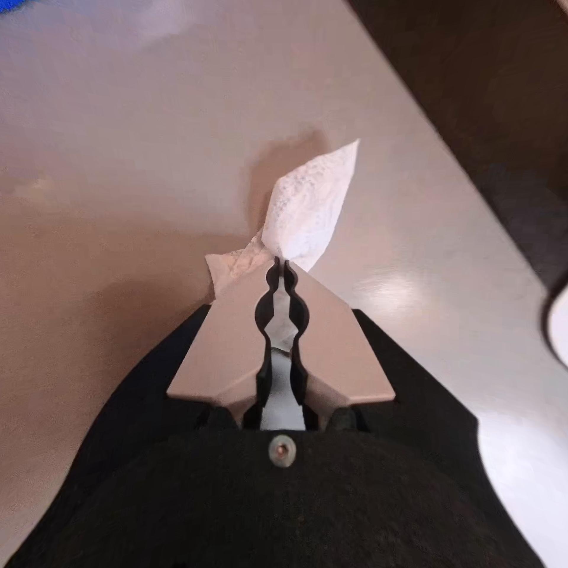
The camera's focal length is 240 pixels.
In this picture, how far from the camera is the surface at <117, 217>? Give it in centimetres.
About 15.6 cm.

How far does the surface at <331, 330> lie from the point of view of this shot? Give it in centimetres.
Its depth is about 8.4 cm.

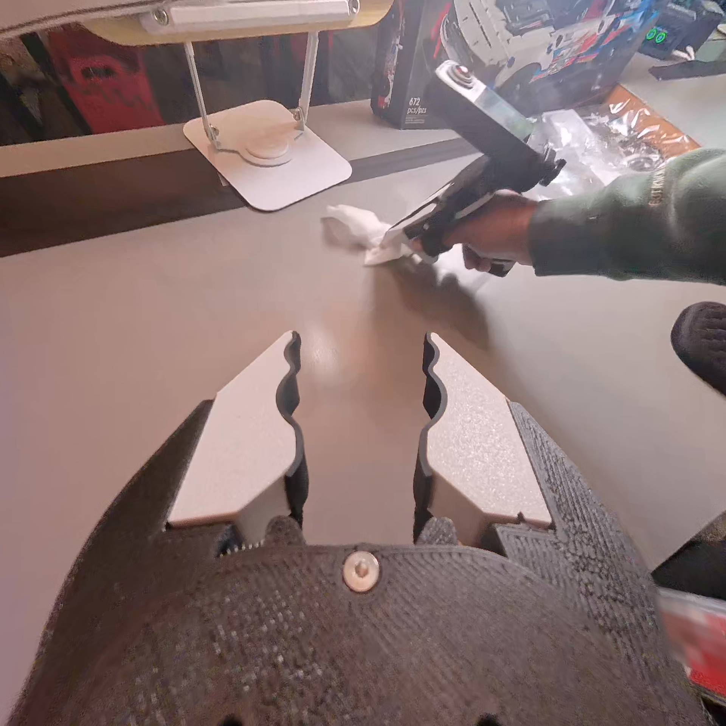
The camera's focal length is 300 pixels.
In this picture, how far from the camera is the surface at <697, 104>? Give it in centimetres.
About 54.2 cm.

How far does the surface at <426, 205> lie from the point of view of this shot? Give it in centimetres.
Its depth is about 34.5 cm.

